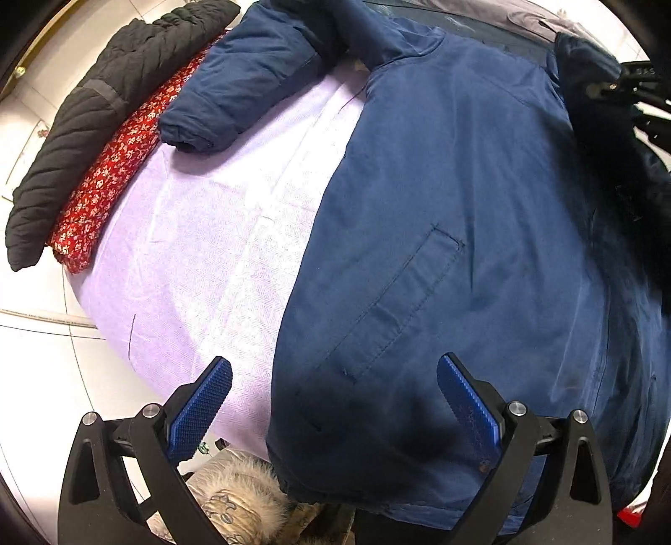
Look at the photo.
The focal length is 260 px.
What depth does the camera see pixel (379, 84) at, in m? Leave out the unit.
0.177

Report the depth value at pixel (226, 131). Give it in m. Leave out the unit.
0.216

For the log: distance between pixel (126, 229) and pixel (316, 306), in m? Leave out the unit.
0.293

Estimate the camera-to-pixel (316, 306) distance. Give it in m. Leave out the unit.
0.158

